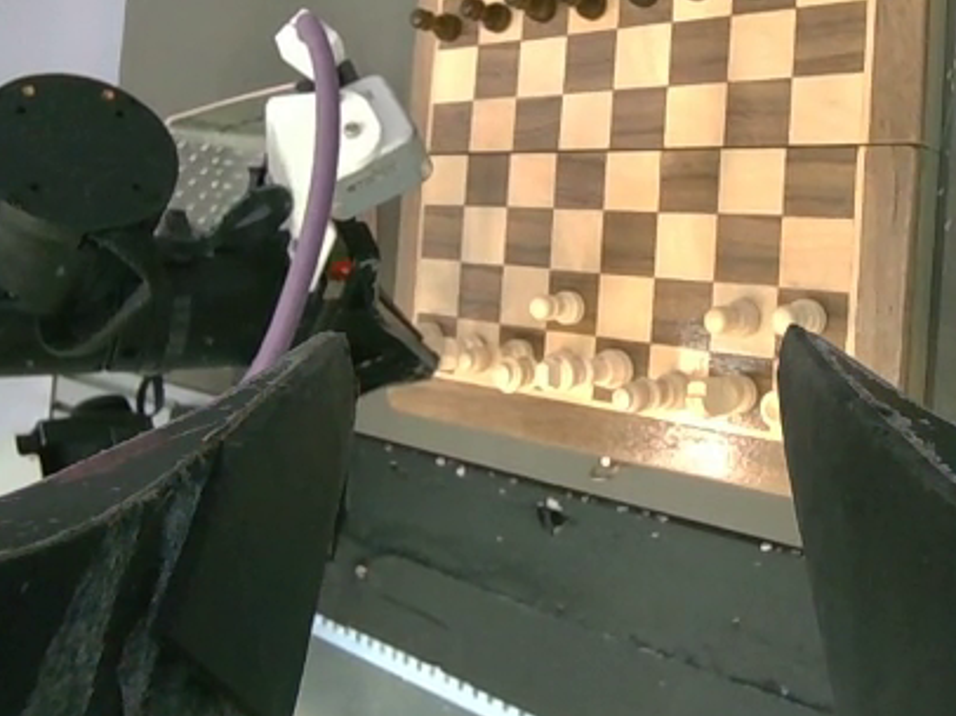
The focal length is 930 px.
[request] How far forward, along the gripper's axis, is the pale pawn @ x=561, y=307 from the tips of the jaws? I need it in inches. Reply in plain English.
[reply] The gripper's remaining advance to be level with the pale pawn @ x=561, y=307 is 6.8 inches.
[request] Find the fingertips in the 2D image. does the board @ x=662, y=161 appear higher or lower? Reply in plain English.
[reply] The board @ x=662, y=161 is higher in the 2D image.
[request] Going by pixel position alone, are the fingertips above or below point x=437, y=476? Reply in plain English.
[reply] In the shot, the fingertips are above point x=437, y=476.
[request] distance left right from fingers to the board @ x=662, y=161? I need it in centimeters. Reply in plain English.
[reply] To be in line with the board @ x=662, y=161, the fingertips should slide 3.7 centimeters to the right.
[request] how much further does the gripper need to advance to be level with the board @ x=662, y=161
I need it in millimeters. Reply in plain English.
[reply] In the pointing direction, the distance still to close between the jaws and the board @ x=662, y=161 is 213 millimeters.
